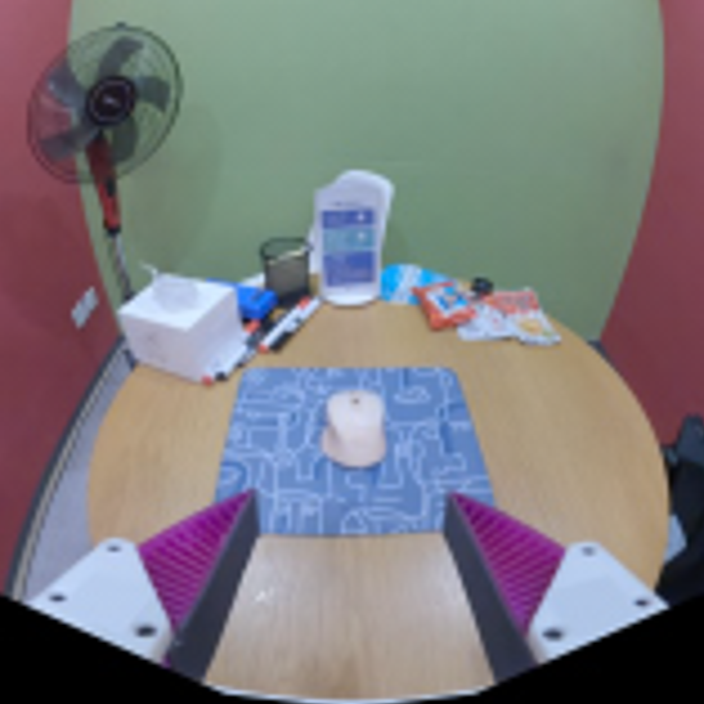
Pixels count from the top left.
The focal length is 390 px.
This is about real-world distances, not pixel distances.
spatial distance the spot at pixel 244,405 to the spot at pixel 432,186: 1147 mm.
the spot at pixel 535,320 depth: 662 mm.
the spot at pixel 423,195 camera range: 1339 mm.
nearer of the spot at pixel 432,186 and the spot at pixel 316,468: The spot at pixel 316,468.
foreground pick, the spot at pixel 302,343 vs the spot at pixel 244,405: The spot at pixel 244,405.
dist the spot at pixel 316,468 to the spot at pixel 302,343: 233 mm.
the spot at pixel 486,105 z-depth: 1110 mm.
